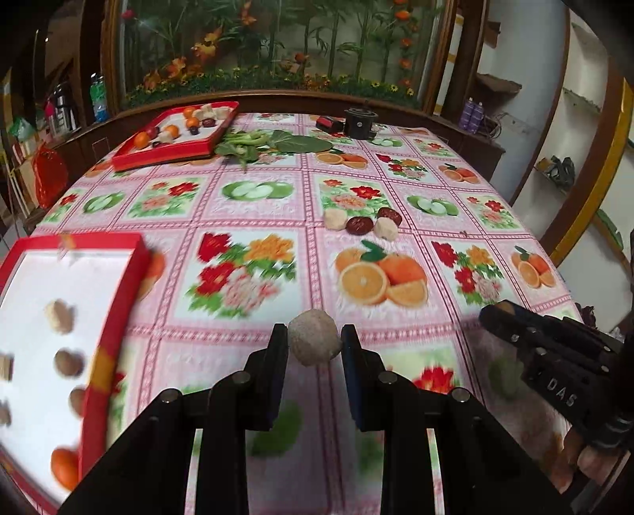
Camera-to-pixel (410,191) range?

About 28.5 cm.

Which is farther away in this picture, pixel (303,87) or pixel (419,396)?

Pixel (303,87), by depth.

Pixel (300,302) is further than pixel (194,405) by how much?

Roughly 9.4 cm.

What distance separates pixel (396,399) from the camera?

It's 6.2 cm away.

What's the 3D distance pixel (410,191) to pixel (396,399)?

About 27.9 cm, straight-line.

